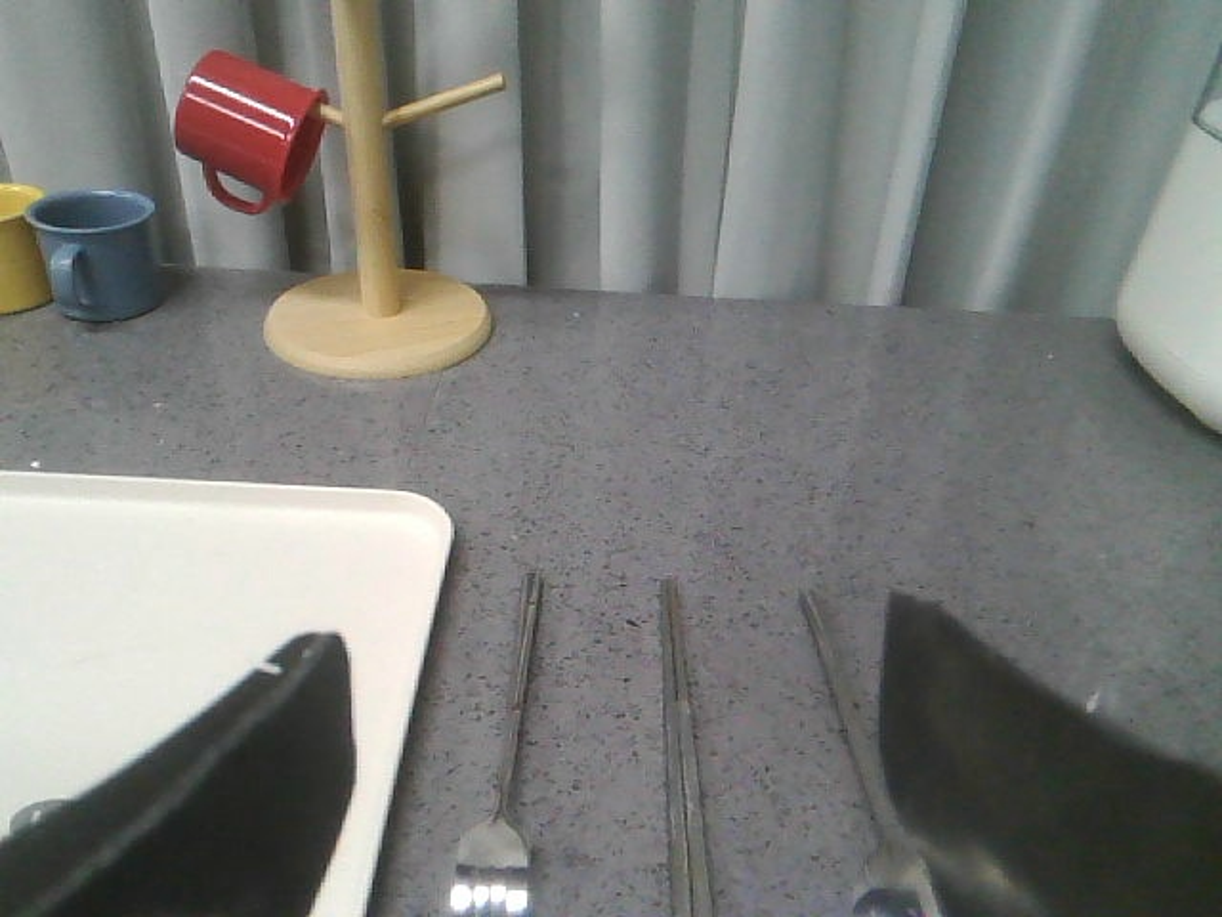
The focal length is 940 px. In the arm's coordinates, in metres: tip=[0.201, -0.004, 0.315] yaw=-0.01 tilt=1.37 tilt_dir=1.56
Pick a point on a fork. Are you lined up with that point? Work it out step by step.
Fork: at (489, 887)
Where the gripper would land if lowered vertically: below the picture
Offset right in the picture: about -0.042 m
Offset up in the picture: about 0.106 m
Picture right, in the arm's axes = (cos(yaw), sin(yaw)) = (cos(-0.01), sin(-0.01)) = (1.000, -0.010)
Picture up, in the arm's axes = (-sin(yaw), cos(yaw)) = (0.010, 1.000)
Move = offset right * picture right + offset up * picture up = -0.042 * (1.000, -0.010) + 0.106 * (0.010, 1.000) = (-0.041, 0.106) m
Goal = tip + move = (0.201, -0.004) + (-0.041, 0.106) = (0.160, 0.102) m
Distance to move = sqrt((-0.041)^2 + 0.106^2) = 0.114 m
Lined up (within 0.02 m)? 0.114 >= 0.02, so no
